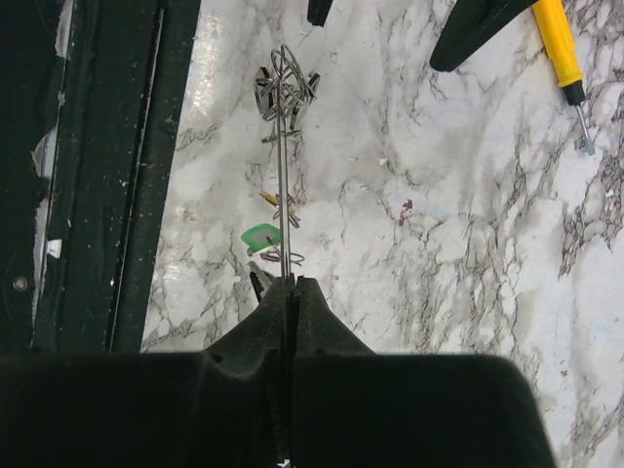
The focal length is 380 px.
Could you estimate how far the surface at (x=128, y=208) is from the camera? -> 33.0 cm
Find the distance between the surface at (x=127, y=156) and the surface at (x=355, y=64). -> 20.8 cm
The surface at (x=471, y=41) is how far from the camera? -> 14.2 cm
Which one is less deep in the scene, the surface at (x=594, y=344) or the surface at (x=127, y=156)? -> the surface at (x=127, y=156)
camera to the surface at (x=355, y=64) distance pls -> 32.1 cm
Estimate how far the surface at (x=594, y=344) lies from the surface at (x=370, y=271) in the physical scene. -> 24.9 cm
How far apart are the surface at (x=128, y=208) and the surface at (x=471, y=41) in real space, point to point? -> 29.4 cm
